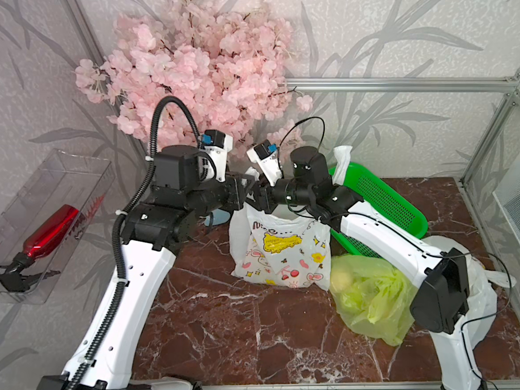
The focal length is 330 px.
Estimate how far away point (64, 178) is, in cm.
80.1
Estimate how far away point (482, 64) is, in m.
0.940
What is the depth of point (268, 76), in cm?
74.1
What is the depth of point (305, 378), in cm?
80.0
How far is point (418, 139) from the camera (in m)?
1.149
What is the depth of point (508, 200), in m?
0.897
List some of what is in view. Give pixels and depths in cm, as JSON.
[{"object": "white printed plastic bag", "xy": [504, 280], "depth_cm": 90.4}, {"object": "red spray bottle", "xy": [48, 236], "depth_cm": 64.3}]
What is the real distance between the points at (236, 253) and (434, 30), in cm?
79.6
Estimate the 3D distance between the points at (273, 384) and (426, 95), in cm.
93.8
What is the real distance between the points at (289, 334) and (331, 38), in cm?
80.7
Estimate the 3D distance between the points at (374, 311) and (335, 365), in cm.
19.0
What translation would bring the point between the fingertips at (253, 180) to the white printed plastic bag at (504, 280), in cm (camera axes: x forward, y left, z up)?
20.9, -66.7, -25.9
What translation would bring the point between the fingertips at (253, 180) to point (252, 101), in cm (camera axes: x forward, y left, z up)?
5.9, 1.2, 18.8
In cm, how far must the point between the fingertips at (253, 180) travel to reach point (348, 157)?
22.7
